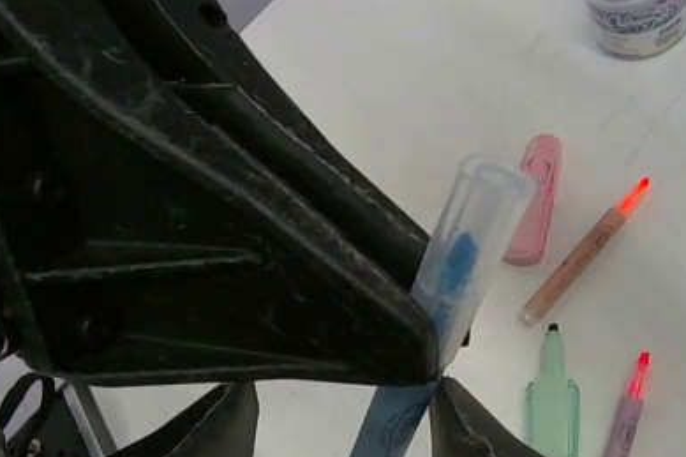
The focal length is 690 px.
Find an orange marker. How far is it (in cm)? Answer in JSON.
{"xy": [595, 240], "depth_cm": 38.8}
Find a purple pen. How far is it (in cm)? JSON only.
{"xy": [630, 404], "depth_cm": 34.7}
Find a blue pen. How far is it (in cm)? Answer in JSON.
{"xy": [485, 205], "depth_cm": 10.9}
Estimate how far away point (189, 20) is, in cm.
13.4
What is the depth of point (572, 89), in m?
0.439
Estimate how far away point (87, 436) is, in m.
0.516
